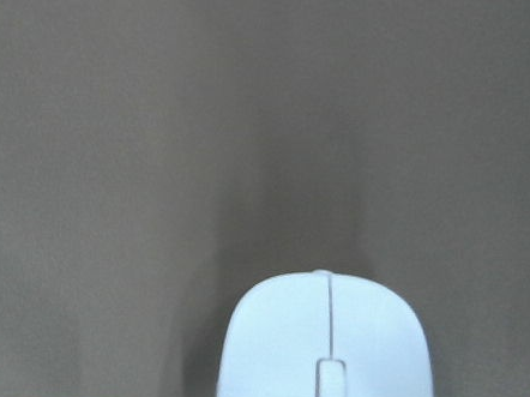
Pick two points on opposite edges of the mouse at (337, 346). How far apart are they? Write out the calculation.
Actual size ≈ 4.6 cm
Edges: (223, 346), (427, 346)
Apparent size = 427 − 223 = 204 px
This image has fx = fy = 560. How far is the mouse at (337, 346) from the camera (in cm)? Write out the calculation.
Distance = focal length × actual size ÷ apparent size = 560 × 4.6 ÷ 204 = 12.6 cm
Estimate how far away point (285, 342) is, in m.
0.12
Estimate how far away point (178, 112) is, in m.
0.16
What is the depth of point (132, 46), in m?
0.16
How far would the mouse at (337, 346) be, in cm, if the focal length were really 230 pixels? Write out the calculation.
Distance = focal length × actual size ÷ apparent size = 230 × 4.6 ÷ 204 = 5.2 cm
